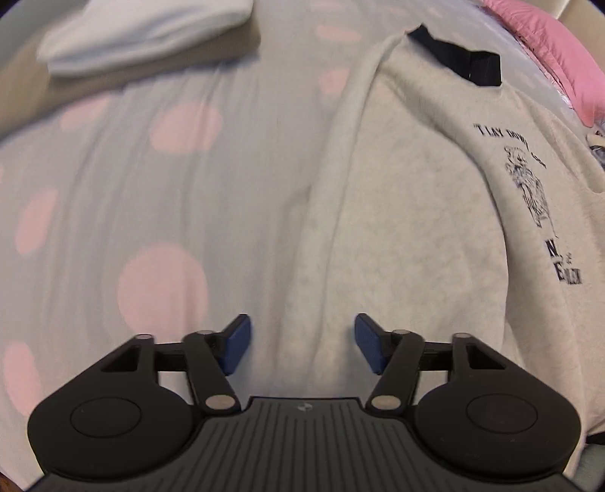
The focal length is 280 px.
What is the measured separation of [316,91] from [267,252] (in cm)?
18.2

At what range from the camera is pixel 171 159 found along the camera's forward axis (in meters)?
0.211

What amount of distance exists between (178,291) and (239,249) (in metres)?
0.053

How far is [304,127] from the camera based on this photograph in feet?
0.782

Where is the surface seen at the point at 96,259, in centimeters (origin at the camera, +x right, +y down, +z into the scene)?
(-16.2, 0.3, 17.5)

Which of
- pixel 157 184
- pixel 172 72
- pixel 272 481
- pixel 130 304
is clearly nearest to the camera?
pixel 272 481

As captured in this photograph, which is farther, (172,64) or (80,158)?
(172,64)

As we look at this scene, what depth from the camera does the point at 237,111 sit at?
23.6 cm

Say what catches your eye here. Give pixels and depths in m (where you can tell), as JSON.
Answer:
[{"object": "folded white garment", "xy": [151, 34]}, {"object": "pink cover", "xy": [548, 41]}, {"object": "pink-dotted sheet", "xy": [159, 211], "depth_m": 0.195}, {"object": "light grey sweatshirt", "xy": [408, 211]}]

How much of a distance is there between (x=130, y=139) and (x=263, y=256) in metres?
0.175

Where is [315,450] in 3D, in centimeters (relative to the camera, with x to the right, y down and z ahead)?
(0.2, 3.9, 4.7)

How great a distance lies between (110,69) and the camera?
0.682ft

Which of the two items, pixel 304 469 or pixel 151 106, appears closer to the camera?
pixel 304 469

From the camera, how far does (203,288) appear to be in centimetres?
18.2

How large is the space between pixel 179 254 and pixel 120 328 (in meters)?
0.070

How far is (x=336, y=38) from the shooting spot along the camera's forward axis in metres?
0.308

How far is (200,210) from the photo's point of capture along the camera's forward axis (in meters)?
0.200

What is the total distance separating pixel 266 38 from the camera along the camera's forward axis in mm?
287
